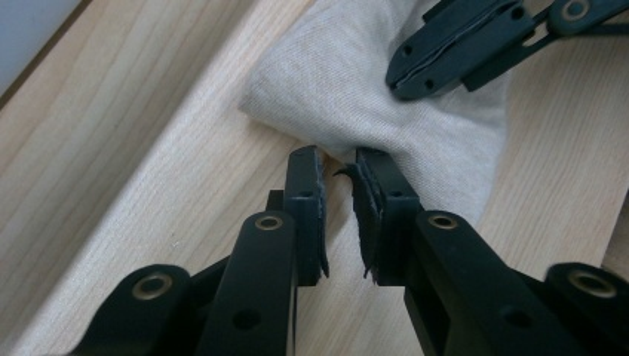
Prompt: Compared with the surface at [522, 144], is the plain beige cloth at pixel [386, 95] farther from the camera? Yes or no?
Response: no

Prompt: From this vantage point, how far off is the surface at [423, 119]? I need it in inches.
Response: 3.9 in

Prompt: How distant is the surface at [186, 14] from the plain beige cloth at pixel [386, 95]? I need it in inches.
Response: 3.1 in

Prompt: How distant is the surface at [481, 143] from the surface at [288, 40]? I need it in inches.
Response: 2.7 in

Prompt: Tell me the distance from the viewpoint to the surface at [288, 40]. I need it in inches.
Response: 3.6 in

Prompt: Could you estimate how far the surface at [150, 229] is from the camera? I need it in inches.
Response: 4.1 in

